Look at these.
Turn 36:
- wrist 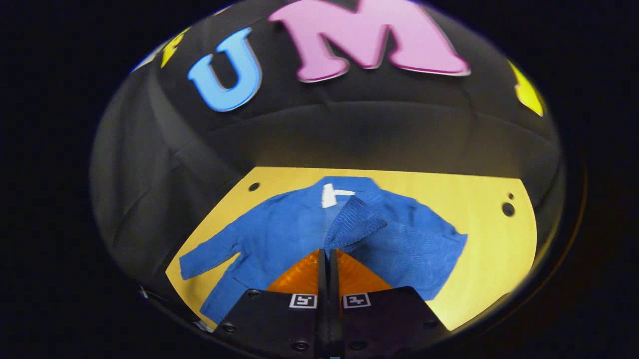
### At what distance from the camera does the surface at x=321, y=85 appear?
30.0 centimetres.

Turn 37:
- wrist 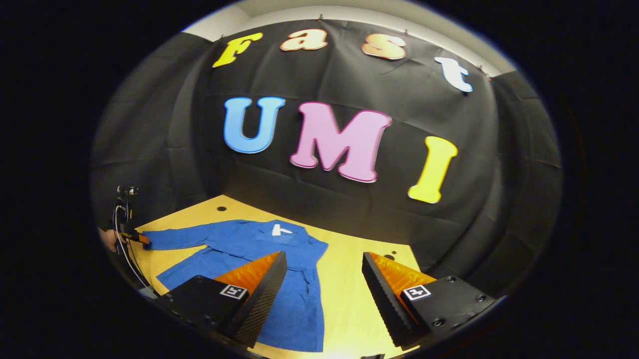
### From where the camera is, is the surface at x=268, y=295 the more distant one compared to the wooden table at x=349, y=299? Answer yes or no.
No.

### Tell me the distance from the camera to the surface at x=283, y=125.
63.2 centimetres.

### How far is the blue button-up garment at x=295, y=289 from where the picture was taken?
35.4 centimetres.

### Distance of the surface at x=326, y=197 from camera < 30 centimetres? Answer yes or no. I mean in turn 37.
No.

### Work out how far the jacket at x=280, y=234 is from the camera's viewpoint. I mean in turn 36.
35.0 centimetres.

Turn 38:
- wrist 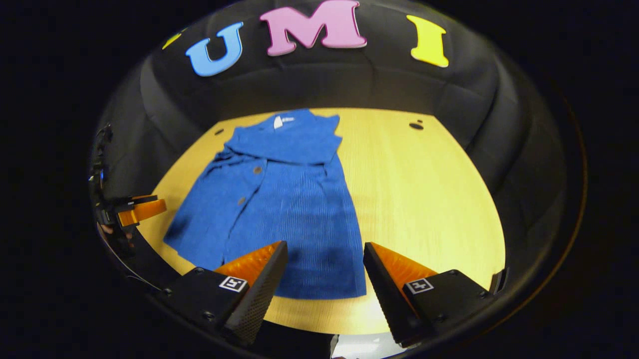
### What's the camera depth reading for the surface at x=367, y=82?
47.3 centimetres.

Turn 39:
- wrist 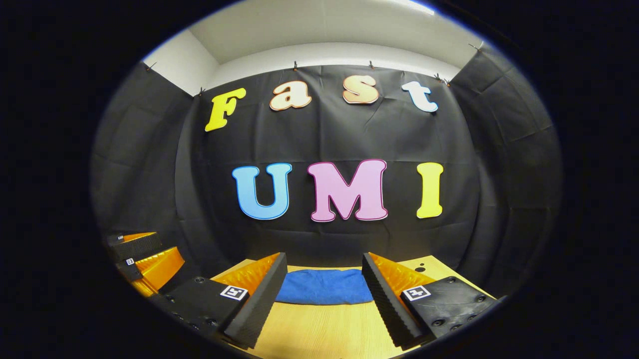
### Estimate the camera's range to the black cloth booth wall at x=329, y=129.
72.1 centimetres.

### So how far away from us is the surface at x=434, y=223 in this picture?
66.6 centimetres.

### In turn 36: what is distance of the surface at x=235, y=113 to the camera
44.8 centimetres.

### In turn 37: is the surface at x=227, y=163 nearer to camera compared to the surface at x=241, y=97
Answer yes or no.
No.

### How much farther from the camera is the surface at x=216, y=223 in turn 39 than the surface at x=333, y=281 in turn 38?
62.8 centimetres.

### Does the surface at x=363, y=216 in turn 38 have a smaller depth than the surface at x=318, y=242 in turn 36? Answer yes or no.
Yes.

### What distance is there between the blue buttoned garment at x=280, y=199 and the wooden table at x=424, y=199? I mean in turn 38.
28.0 centimetres.

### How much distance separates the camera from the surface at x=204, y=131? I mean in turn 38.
75.2 centimetres.

